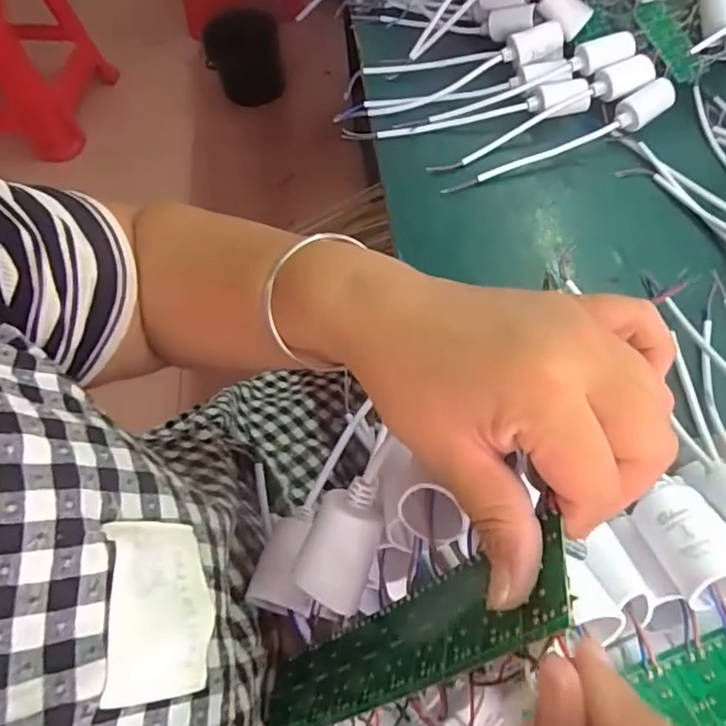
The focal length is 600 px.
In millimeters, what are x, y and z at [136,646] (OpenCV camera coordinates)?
(-73, 91, 211)

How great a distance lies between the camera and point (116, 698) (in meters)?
0.201

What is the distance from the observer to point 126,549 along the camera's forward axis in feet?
0.726

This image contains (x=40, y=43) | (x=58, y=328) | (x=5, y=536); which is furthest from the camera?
(x=40, y=43)

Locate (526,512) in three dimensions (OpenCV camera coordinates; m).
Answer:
(0.052, 0.046, 0.190)

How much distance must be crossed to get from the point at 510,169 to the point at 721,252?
175 millimetres

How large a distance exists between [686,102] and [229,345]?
447 mm

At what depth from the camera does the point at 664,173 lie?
465 millimetres

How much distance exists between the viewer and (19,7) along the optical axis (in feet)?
5.100

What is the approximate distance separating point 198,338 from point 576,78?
0.403 m

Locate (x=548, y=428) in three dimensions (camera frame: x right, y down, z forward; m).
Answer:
(0.055, 0.018, 0.176)

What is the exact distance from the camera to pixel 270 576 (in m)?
0.319

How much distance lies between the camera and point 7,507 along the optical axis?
20.1 centimetres

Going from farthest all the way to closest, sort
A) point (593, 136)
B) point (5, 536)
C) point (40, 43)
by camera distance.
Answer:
1. point (40, 43)
2. point (593, 136)
3. point (5, 536)

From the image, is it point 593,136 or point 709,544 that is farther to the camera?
point 593,136

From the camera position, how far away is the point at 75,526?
21.3 cm

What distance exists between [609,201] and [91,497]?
16.81 inches

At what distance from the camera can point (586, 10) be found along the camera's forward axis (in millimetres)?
497

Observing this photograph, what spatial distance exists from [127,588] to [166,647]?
0.024 m

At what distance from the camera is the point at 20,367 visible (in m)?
0.236

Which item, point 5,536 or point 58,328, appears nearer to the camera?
point 5,536

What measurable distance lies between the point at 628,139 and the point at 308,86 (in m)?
1.545
